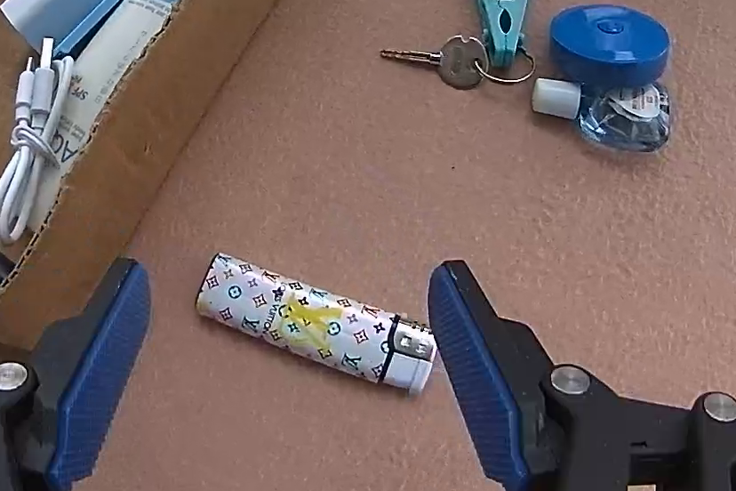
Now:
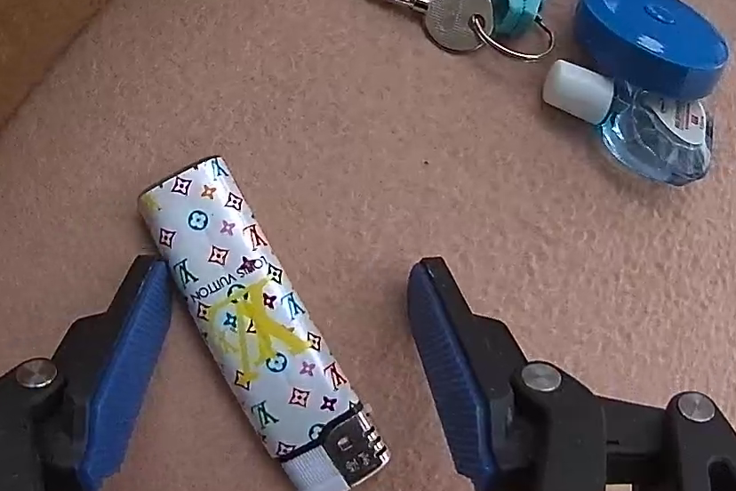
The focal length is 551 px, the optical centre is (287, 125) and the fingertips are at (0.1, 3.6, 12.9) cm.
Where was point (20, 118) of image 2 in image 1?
[171, 178]
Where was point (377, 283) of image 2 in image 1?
[430, 251]
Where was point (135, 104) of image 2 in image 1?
[251, 160]
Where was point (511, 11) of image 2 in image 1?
[497, 51]
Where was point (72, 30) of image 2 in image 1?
[199, 115]
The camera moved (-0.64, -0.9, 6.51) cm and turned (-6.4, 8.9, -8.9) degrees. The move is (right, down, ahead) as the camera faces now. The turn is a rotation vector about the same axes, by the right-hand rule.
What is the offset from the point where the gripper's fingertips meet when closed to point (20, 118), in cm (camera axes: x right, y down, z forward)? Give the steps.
In image 1: (171, 178)
Lens distortion: too large to triangulate
Depth by eye: about 13.5 cm
Right of the camera: about -7.2 cm
Down from the camera: about -0.2 cm
From the fingertips = (right, down, depth) - fingertips = (-7.2, -0.2, 13.5) - (0.1, 3.6, 12.9) = (-7.3, -3.8, 0.6) cm
Between the fingers? no
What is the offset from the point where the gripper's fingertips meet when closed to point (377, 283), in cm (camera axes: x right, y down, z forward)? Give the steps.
In image 1: (430, 251)
Lens distortion: small
With the camera's turn undone = (430, 251) rotated by (6.4, -8.9, 8.9) degrees = (324, 199)
Disparity in y = 199 - 283 = -84 px
Pixels from centre = 199 - 125 = 74 px
Depth = (focal length * move down - pixels from centre * move ahead) / disparity = (551 * (-0.9) - 74 * 6.51) / (-84) = (-495.9 - 481.74) / (-84) = -977.64 / (-84) = 11.6 cm
Right of the camera: about 2.0 cm
Down from the camera: about 3.5 cm
From the fingertips = (right, down, depth) - fingertips = (2.0, 3.5, 11.6) - (0.1, 3.6, 12.9) = (1.9, -0.1, -1.3) cm
Between the fingers? yes
